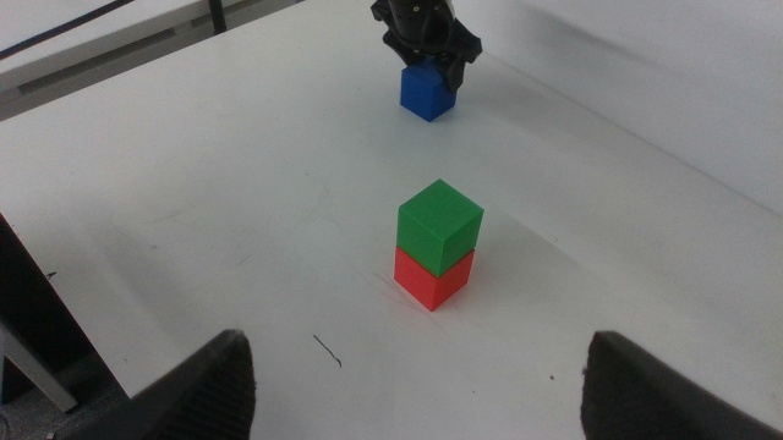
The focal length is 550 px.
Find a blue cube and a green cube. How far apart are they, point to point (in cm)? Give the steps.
Blue cube: at (428, 98), depth ≈ 66.2 cm
Green cube: at (438, 220), depth ≈ 44.3 cm
Offset in the image plane ≈ 14.8 cm
Depth offset = 66.2 − 44.3 = 21.9 cm
Distance = √(offset in the image plane² + depth offset²) = √(14.8² + 21.9²) = 26.4 cm
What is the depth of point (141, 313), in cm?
48.2
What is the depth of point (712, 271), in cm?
55.0
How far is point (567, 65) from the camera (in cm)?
71.8
